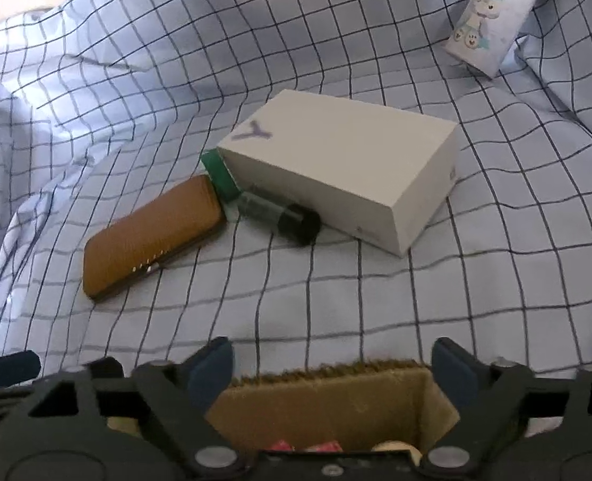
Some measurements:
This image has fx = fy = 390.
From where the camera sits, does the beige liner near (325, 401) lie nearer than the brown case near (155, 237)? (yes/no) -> Yes
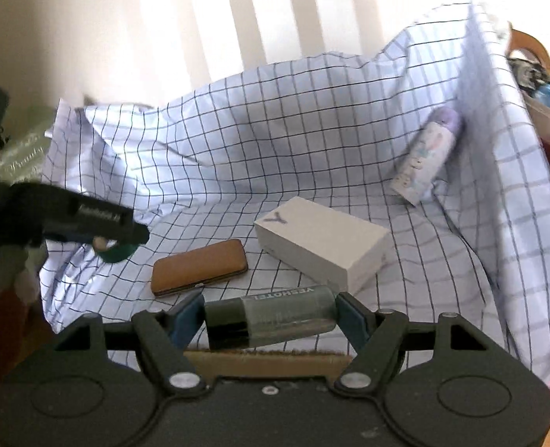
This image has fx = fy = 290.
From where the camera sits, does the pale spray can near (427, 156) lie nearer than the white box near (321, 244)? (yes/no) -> No
